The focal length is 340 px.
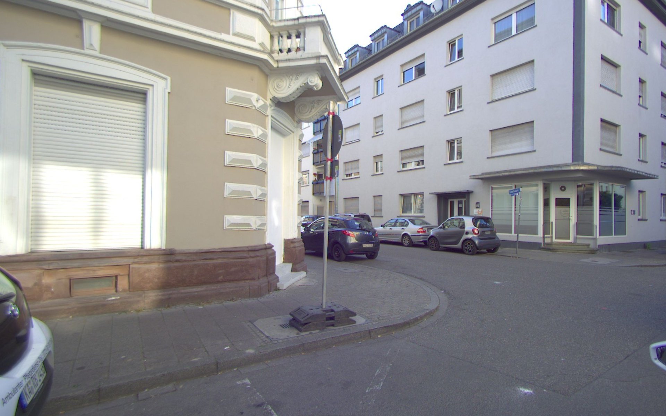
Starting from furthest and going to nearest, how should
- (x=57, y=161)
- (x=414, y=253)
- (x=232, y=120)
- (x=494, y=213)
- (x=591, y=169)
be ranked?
1. (x=494, y=213)
2. (x=591, y=169)
3. (x=414, y=253)
4. (x=232, y=120)
5. (x=57, y=161)

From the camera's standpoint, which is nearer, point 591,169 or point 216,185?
point 216,185

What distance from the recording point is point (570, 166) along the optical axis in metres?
13.7

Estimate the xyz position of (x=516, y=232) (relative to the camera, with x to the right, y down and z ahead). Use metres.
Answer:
(8.50, 0.98, 16.02)

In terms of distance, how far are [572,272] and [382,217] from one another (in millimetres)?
15268

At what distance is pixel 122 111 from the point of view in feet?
17.6

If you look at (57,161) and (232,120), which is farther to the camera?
(232,120)

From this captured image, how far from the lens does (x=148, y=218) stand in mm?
5362

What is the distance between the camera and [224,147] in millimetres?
5996

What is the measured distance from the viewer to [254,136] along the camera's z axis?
6.33m

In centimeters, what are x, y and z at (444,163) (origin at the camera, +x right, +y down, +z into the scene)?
(622, -255, 1946)

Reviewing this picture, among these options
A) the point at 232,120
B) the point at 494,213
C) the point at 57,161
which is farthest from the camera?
the point at 494,213

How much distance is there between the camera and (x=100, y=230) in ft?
17.2

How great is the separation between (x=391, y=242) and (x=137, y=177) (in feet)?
45.6

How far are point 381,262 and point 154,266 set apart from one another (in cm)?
695

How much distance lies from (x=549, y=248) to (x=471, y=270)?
25.7 ft

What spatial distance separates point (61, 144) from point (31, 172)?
536mm

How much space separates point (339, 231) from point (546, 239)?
10454 millimetres

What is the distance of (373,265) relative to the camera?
9.96m

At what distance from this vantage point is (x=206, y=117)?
5810 mm

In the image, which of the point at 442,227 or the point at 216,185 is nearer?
the point at 216,185

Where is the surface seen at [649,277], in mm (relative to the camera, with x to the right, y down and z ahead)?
(7667, 1575, 8336)

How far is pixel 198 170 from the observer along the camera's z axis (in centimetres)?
574
